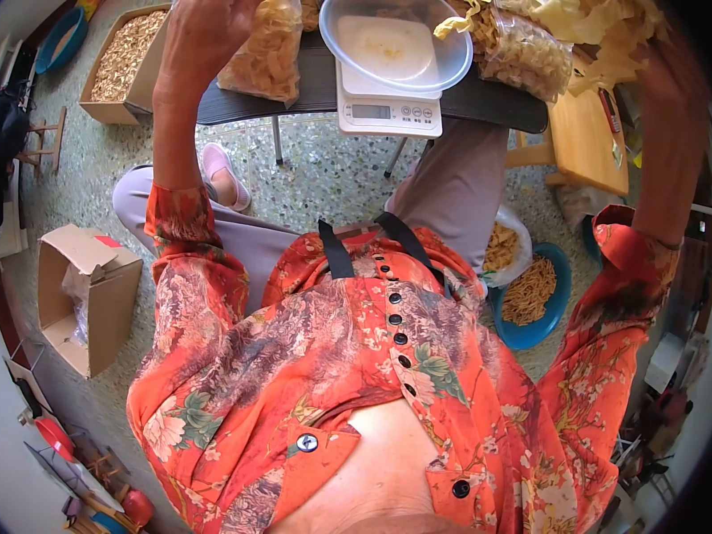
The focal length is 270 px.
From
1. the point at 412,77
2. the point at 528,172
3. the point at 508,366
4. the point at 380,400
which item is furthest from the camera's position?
the point at 528,172

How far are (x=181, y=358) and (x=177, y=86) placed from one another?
22.0 cm

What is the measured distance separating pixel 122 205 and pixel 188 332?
27.3 centimetres

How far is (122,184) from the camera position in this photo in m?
0.294

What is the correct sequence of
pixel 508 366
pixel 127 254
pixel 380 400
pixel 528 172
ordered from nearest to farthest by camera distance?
pixel 380 400
pixel 508 366
pixel 127 254
pixel 528 172

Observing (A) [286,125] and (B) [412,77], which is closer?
(B) [412,77]

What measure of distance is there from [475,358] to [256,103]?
0.380m

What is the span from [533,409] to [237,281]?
339 mm

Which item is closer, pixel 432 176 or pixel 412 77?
pixel 412 77

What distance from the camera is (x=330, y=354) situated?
0.220m

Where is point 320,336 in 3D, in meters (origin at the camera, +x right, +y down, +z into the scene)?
(-0.033, 0.067, 0.257)

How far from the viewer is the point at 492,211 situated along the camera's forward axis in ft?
1.364

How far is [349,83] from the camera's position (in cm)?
26.6

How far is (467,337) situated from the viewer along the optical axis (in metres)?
0.243

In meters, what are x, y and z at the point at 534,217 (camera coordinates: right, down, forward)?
(0.770, -0.202, 0.977)

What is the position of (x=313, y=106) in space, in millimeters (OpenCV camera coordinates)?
(-51, -206, 306)

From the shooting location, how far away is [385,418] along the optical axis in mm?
156

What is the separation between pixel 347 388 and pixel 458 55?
361 millimetres

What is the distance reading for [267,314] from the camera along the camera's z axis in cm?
31.1

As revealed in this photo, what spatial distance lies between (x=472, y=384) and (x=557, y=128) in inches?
23.93

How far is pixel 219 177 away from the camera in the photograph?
0.677 metres

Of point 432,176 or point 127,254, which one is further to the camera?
point 127,254

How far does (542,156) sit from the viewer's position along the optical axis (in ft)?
1.692
